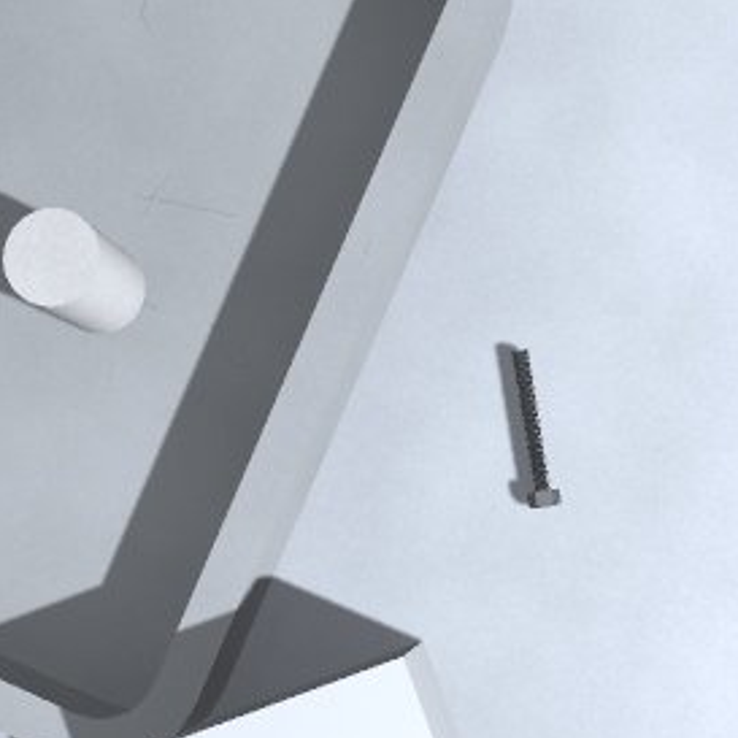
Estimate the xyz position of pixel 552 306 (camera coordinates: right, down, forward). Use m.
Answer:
(0.031, -0.010, 0.224)

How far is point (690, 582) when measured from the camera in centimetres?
21.5

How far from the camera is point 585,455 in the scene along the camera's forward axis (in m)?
0.220

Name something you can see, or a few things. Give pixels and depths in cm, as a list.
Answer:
- cap [74,271]: 20.6 cm
- bolt [533,436]: 21.8 cm
- tray [150,93]: 23.5 cm

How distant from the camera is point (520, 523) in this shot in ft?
0.721

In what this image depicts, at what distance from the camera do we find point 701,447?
0.218m

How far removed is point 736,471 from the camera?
21.7 cm

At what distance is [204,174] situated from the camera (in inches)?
9.12

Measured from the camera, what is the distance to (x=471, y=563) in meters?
0.220

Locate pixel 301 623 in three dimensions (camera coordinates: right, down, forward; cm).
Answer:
(-1.1, 4.3, 22.2)

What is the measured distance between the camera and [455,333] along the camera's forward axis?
22.6 cm

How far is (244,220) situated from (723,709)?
4.49 inches
